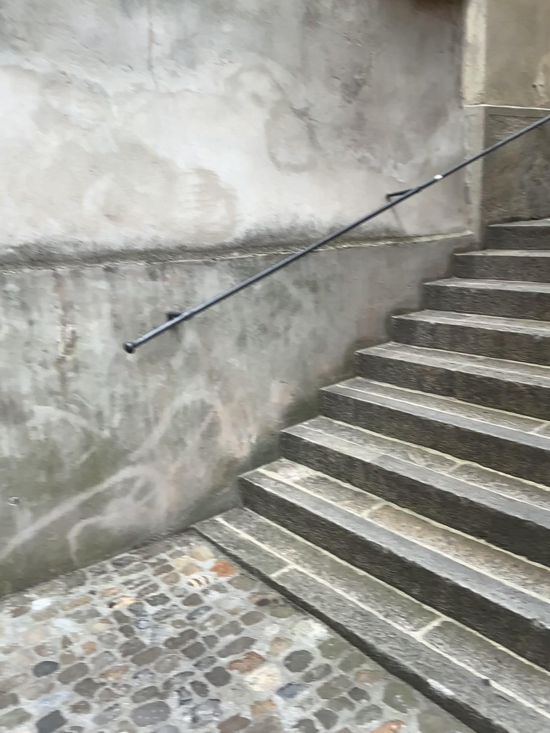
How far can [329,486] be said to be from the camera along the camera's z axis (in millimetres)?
2867

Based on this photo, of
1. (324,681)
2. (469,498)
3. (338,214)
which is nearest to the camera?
(324,681)

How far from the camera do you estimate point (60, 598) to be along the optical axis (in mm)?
2400

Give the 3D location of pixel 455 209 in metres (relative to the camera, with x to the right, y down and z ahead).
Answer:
(1.22, -1.01, 4.12)

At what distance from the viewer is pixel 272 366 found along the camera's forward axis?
10.7 feet

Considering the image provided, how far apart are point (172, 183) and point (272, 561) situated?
5.82 ft

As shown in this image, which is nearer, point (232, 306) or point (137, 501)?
point (137, 501)

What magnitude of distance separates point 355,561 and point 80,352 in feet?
4.73

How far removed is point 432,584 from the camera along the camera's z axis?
2.20 meters

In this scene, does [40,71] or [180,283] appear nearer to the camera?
[40,71]

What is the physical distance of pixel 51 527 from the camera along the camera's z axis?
2.59 meters

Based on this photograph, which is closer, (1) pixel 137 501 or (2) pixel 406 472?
(2) pixel 406 472

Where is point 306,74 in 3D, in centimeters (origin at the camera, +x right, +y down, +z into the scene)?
(18, -156, 336)

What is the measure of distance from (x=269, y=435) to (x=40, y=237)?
4.97 feet

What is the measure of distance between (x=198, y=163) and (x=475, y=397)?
69.3 inches

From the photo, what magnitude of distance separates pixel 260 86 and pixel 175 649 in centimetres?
266

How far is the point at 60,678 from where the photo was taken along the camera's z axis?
2.00 metres

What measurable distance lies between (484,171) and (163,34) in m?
2.41

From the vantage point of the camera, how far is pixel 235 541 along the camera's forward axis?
9.10 feet

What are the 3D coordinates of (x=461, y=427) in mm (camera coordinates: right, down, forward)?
(848, 309, 2770)

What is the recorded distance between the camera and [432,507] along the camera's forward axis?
98.8 inches

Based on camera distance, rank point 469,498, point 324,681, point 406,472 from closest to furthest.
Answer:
point 324,681 → point 469,498 → point 406,472

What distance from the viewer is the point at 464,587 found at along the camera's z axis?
2.11 m
